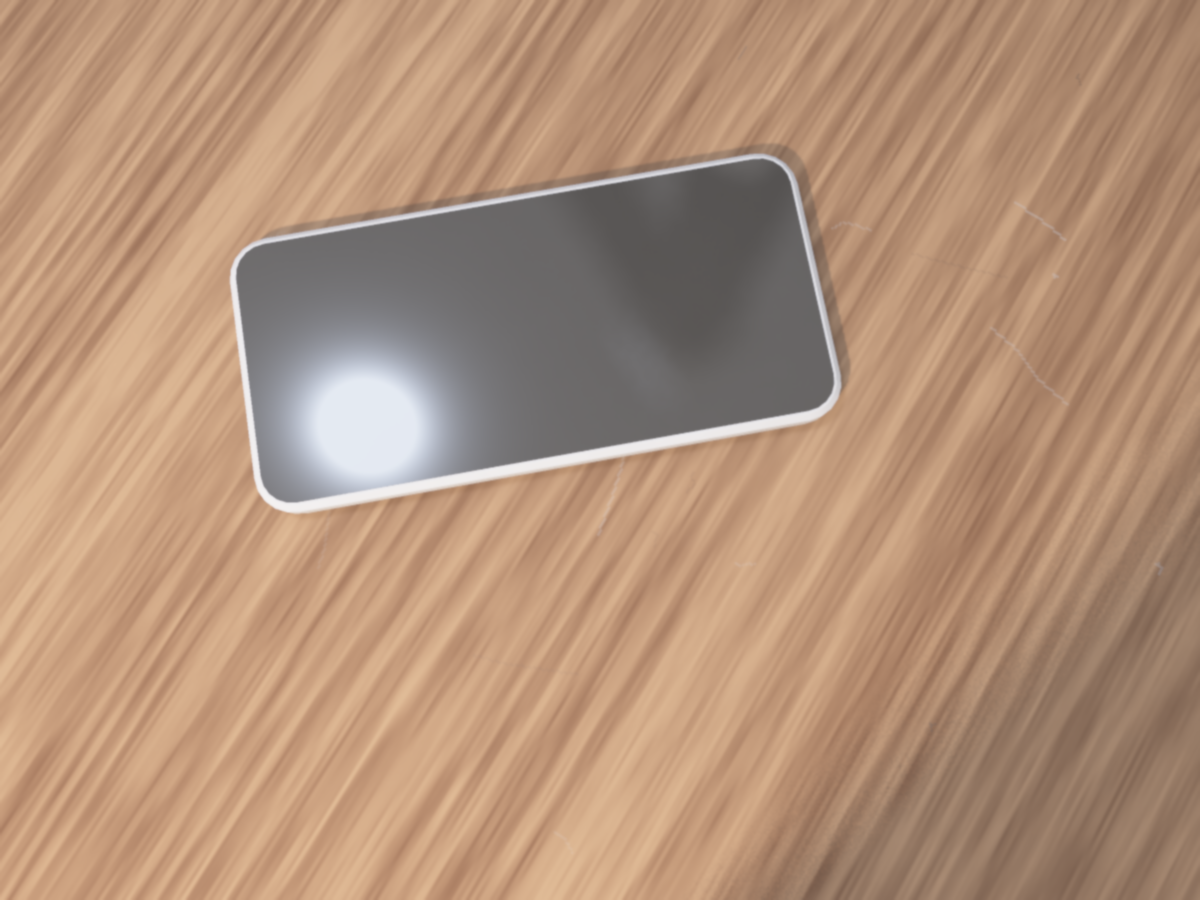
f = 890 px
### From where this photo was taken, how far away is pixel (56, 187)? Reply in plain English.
That's 0.239 m.

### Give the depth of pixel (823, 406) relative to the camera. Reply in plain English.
That's 0.220 m.

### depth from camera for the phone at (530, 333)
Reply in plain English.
Somewhere near 0.224 m.

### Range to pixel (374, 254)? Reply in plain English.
Approximately 0.227 m.

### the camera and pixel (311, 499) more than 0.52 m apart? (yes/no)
no

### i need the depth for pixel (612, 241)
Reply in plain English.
Pixel (612, 241) sits about 0.227 m away.

